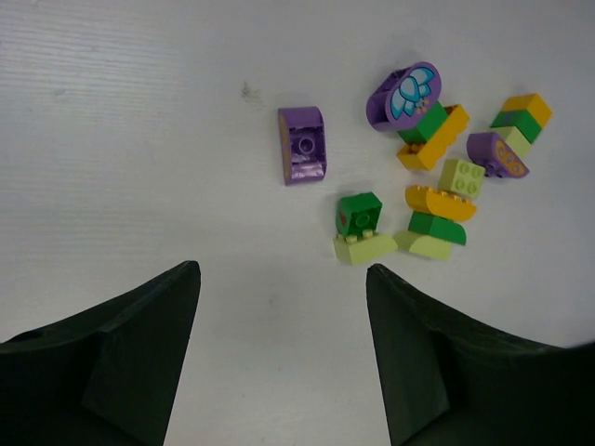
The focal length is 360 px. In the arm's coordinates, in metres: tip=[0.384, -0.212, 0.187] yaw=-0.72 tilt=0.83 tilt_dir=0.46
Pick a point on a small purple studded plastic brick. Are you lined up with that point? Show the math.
Small purple studded plastic brick: at (303, 145)
Going straight down, the gripper lands at: (211, 225)
Error right in the image ≈ 0.070 m
Error up in the image ≈ 0.066 m
Image right, in the arm's axes = (cos(yaw), sin(yaw)) = (cos(-0.72), sin(-0.72)) = (0.752, -0.659)
Image up, in the arm's axes = (-sin(yaw), cos(yaw)) = (0.659, 0.752)
Move = error right × image right + error up × image up = 0.070 × (0.752, -0.659) + 0.066 × (0.659, 0.752) = (0.096, 0.004) m
Goal = tip + move = (0.384, -0.212) + (0.096, 0.004) = (0.480, -0.208) m
Length of the move = √(0.096² + 0.004²) = 0.096 m
Lined up (within 0.02 m)? 0.096 ≥ 0.02, so no
